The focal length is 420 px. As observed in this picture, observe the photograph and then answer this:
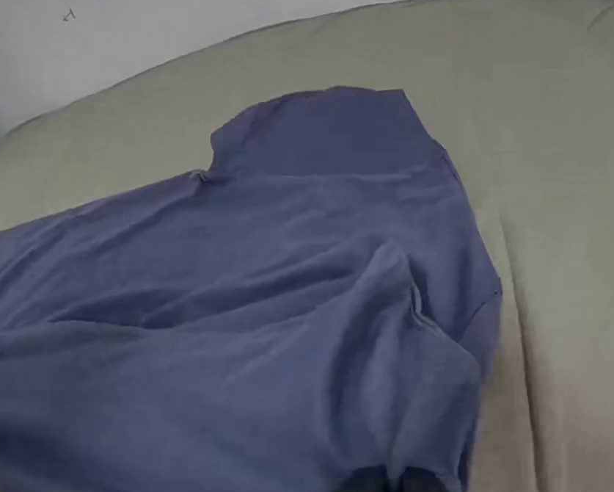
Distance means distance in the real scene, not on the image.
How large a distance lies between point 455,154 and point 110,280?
0.286 metres

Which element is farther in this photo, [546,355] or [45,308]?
[45,308]

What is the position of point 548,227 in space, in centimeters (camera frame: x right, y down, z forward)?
(16.0, -1.6, 24.7)

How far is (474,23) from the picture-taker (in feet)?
1.949

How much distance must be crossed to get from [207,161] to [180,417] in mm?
316

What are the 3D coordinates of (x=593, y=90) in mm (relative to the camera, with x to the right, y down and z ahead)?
(290, -175, 349)

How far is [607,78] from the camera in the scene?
360 millimetres

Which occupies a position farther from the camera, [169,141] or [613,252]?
[169,141]

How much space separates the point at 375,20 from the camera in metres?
0.754

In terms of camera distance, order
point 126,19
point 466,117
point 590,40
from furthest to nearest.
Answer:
point 126,19
point 590,40
point 466,117

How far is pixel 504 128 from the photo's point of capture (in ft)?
1.118

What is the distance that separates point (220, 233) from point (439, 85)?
0.306 meters

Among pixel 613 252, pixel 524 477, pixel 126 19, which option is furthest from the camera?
pixel 126 19

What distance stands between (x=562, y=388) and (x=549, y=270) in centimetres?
8.0

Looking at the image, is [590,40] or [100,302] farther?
[590,40]

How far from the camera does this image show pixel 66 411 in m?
0.206

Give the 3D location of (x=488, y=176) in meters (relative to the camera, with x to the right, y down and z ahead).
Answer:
(0.138, -0.056, 0.299)

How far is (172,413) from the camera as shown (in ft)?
0.631

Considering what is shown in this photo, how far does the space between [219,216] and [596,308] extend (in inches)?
9.99

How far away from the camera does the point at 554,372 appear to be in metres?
0.180

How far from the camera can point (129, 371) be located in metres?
0.218

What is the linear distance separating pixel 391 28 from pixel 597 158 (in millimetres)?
522

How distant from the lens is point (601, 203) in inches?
9.68
